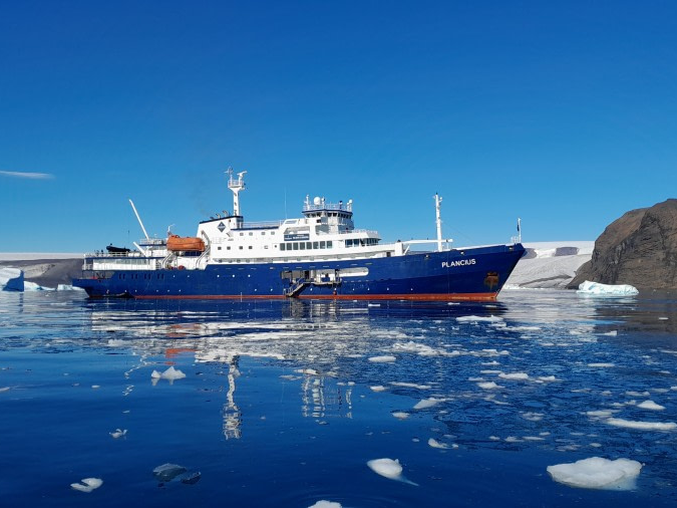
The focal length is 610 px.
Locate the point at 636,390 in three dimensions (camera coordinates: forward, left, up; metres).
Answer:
(9.99, -4.92, -2.25)

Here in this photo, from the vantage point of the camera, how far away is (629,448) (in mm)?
6552

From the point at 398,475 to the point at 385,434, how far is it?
1.53m

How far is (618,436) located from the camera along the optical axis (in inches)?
277

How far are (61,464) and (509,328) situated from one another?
1868cm

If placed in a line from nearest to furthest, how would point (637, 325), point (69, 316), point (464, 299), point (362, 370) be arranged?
point (362, 370) → point (637, 325) → point (69, 316) → point (464, 299)

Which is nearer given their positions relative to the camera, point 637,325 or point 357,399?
point 357,399

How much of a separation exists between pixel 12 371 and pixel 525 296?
194 ft

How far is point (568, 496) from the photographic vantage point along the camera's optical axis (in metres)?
5.13

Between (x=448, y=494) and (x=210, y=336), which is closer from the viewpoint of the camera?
(x=448, y=494)

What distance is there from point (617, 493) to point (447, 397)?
169 inches

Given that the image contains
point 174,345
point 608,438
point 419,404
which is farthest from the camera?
point 174,345

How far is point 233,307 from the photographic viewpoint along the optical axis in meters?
41.7

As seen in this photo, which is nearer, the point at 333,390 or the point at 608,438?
the point at 608,438

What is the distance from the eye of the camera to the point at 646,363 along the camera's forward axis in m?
13.1

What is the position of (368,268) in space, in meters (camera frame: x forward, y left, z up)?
(51.75, -2.56, -1.25)

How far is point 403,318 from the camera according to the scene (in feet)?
92.9

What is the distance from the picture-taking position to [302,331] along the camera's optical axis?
2168 cm

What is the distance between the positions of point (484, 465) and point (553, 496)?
2.96 feet

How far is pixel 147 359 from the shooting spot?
46.3 feet

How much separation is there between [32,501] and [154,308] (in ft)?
128

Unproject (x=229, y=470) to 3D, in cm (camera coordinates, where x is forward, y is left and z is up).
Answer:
(576, 103, -204)

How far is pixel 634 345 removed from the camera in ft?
54.6
